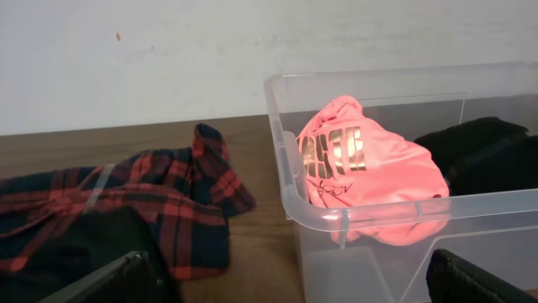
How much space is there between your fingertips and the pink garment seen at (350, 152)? about 10.7 inches
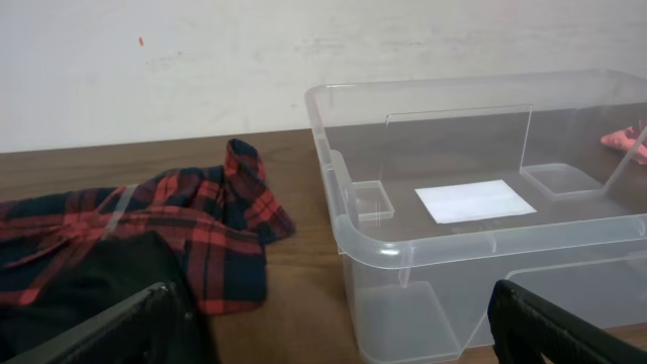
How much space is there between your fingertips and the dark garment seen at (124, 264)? about 8.7 inches
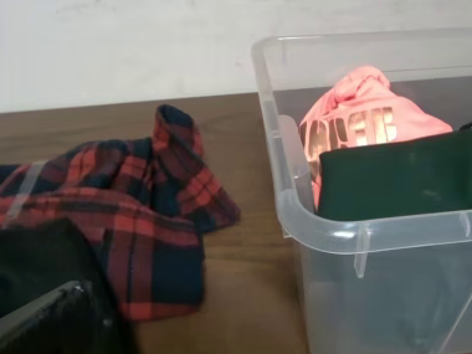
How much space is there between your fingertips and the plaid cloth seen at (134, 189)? about 10.5 inches
